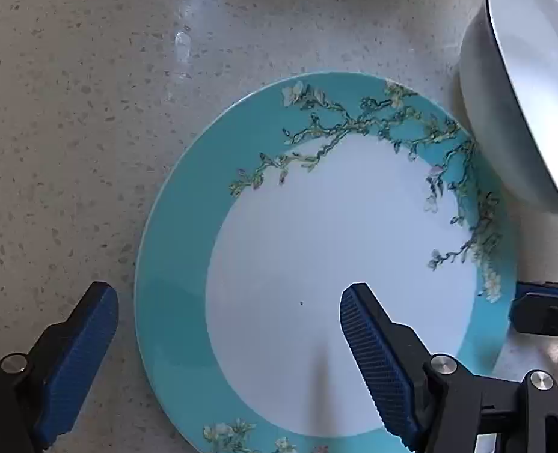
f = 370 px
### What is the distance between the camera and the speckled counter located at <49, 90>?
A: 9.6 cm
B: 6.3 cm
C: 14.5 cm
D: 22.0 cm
C

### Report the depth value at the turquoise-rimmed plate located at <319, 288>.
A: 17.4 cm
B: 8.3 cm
A

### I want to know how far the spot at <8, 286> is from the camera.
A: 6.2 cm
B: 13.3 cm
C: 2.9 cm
B

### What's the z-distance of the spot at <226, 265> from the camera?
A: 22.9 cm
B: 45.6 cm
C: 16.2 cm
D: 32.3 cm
C

